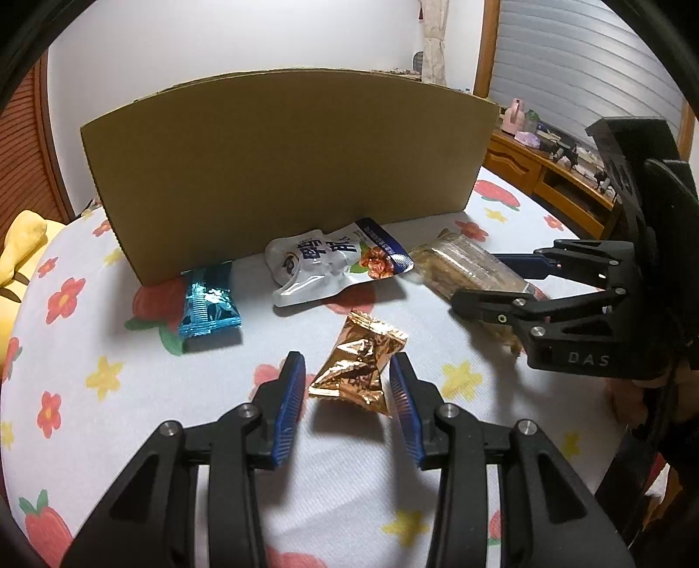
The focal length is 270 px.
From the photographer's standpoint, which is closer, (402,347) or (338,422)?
(338,422)

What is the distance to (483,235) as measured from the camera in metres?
0.232

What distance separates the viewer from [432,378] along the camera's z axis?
5.14 inches

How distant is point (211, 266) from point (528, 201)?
1.330ft

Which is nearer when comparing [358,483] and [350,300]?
[358,483]

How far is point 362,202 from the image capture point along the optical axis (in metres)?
0.192

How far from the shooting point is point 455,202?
240 mm

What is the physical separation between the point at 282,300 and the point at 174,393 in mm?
80

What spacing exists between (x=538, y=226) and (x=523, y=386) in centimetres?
23.6

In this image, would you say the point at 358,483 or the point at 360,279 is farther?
the point at 360,279

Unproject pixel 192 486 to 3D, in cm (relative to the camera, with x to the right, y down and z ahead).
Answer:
(-4.6, 5.8, 5.3)

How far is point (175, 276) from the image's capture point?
0.522 ft

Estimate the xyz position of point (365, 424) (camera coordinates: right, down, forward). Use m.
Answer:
(0.009, 0.062, 0.112)

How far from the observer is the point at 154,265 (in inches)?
5.70

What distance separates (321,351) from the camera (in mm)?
138

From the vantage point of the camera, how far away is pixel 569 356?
0.263 feet

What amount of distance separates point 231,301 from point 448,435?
127 millimetres

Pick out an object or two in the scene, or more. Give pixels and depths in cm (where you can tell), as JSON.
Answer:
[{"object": "blue foil snack", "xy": [208, 302], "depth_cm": 13.2}, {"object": "cardboard box", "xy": [284, 162], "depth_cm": 14.0}, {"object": "white pouch", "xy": [337, 260], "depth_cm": 16.1}, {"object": "wooden cabinet", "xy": [555, 175], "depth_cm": 88.7}, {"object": "flowered tablecloth", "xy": [109, 385]}, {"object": "gold foil snack", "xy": [361, 372], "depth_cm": 10.7}]
